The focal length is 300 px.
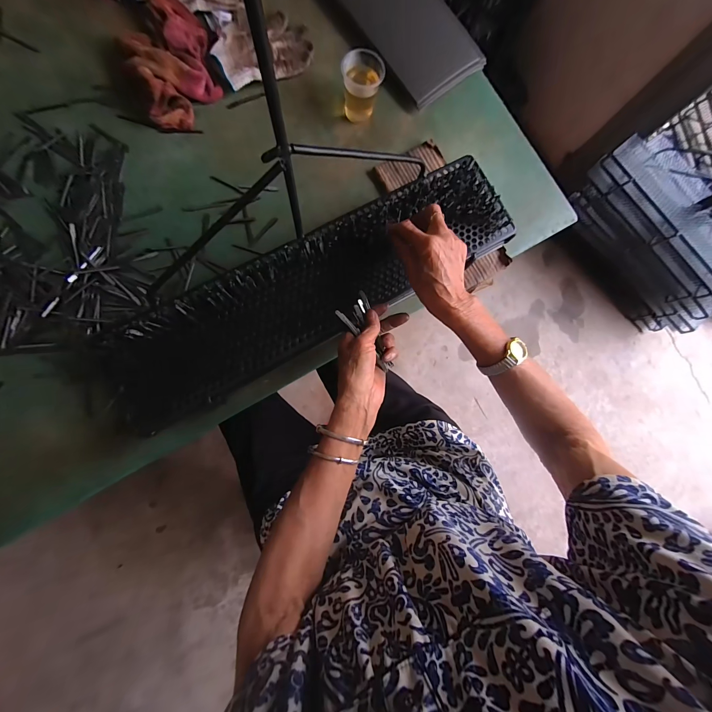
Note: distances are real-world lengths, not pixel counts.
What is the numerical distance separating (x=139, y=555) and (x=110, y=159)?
1.102 metres

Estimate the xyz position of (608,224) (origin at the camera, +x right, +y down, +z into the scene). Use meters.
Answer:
(0.892, -0.466, 1.068)

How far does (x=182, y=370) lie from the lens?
0.396m

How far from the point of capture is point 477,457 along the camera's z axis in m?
0.471

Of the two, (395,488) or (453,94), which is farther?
(453,94)

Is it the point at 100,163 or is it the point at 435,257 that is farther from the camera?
the point at 100,163

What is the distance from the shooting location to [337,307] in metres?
0.429

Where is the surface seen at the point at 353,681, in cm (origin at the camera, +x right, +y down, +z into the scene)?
(-0.2, 22.2, 20.7)

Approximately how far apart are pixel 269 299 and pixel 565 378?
4.066 feet

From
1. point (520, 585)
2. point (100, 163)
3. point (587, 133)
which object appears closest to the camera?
point (520, 585)

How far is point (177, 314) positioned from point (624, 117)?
153.6 centimetres

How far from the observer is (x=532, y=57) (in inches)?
42.38

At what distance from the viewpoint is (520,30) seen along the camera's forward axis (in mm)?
1032

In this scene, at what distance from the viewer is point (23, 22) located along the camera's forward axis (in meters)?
0.484

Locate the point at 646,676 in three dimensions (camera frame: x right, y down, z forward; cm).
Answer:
(15.0, 16.6, 15.7)

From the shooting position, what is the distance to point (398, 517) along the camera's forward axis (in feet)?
1.172

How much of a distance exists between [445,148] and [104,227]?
0.580 meters

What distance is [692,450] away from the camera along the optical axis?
48.63 inches

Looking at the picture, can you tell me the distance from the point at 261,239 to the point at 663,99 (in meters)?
1.335

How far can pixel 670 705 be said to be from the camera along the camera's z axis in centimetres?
14.6

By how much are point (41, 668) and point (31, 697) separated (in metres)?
0.079

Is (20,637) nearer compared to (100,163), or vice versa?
(100,163)

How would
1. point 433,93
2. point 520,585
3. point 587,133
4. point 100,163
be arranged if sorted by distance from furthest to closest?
point 587,133 → point 433,93 → point 100,163 → point 520,585
